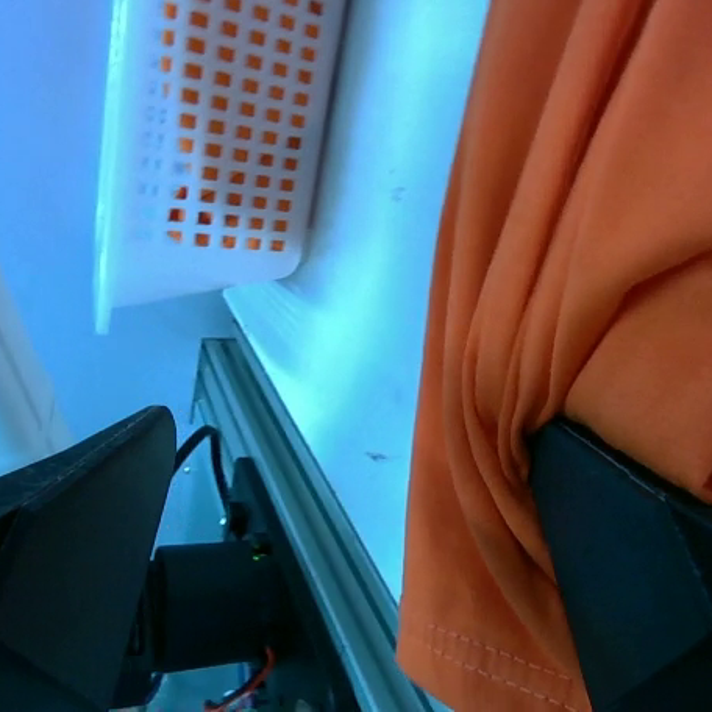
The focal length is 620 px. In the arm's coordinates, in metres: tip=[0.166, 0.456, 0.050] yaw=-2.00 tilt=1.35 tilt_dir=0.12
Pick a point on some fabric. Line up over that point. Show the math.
Fabric: at (644, 266)
Where the gripper would land: (490, 412)
Offset right in the image ≈ 0.072 m
Offset up in the image ≈ 0.023 m
Image right, in the arm's axes = (cos(yaw), sin(yaw)) = (cos(-2.00), sin(-2.00)) = (-0.416, -0.909)
Image up, in the arm's axes = (-sin(yaw), cos(yaw)) = (0.909, -0.416)
Move = offset right × image right + offset up × image up = 0.072 × (-0.416, -0.909) + 0.023 × (0.909, -0.416) = (-0.009, -0.075) m
Target = tip + move = (0.166, 0.456) + (-0.009, -0.075) = (0.157, 0.381) m
Length of the move = √((-0.009)² + (-0.075)²) = 0.076 m
Lined up before moving (within 0.02 m)? 0.076 ≥ 0.02, so no
